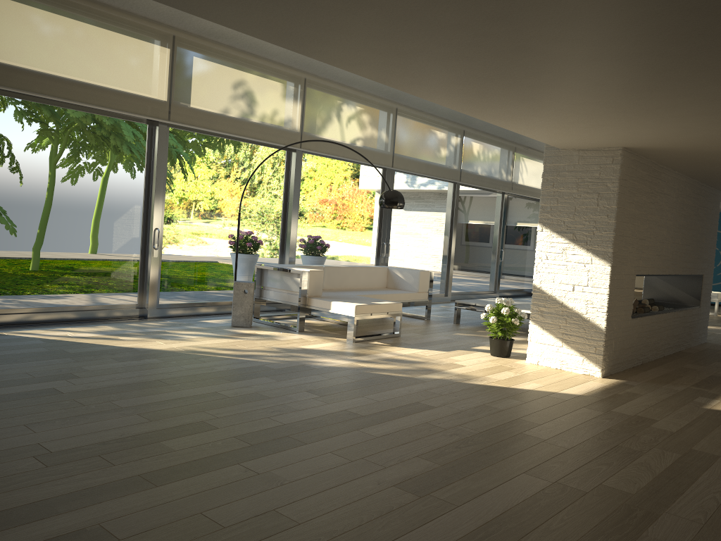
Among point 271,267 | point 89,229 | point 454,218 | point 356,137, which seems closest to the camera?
point 89,229

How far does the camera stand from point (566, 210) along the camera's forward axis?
217 inches

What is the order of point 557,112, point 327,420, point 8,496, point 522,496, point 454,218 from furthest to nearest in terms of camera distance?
1. point 454,218
2. point 557,112
3. point 327,420
4. point 522,496
5. point 8,496

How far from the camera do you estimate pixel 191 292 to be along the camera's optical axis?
7067mm

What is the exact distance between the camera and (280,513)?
7.69 ft

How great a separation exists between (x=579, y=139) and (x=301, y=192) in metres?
3.96

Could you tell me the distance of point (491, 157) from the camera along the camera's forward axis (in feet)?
37.6

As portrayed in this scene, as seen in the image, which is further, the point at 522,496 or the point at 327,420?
the point at 327,420

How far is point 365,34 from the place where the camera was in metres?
2.78

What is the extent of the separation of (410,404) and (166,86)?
4328mm

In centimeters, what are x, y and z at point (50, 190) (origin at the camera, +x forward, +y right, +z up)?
(590, -293, 68)

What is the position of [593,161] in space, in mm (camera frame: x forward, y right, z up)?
(5369, 2007, 866)

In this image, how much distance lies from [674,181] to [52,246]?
20.4 feet

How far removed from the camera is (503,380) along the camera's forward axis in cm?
494

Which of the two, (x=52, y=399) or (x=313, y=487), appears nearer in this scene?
(x=313, y=487)

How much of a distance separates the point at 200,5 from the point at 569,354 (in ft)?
14.0

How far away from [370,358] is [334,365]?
1.68 feet

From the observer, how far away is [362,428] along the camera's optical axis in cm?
344

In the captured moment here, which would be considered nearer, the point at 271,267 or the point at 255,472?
the point at 255,472

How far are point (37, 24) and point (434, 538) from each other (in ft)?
17.8

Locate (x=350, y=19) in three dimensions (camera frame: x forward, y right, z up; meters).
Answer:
(2.60, -0.04, 1.01)

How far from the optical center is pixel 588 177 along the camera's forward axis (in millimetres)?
5394

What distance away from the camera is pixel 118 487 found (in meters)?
2.47
